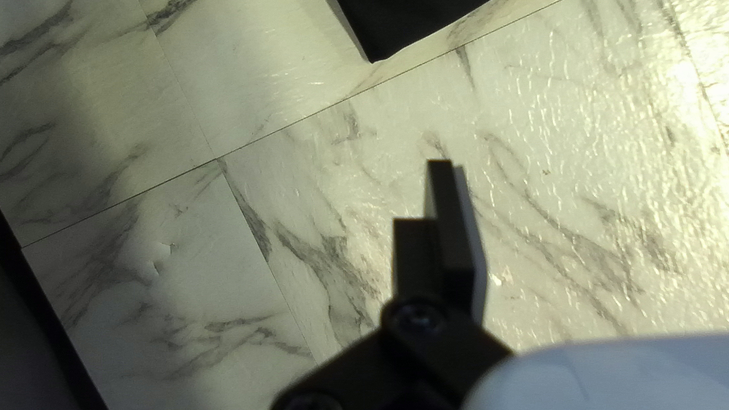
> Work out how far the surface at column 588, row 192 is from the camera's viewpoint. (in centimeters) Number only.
45
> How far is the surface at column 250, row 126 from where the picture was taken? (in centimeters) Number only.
45
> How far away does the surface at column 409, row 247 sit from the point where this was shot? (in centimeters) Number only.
13
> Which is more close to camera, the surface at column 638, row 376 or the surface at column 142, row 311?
surface at column 638, row 376
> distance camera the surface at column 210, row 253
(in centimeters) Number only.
47
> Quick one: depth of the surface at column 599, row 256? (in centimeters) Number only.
45
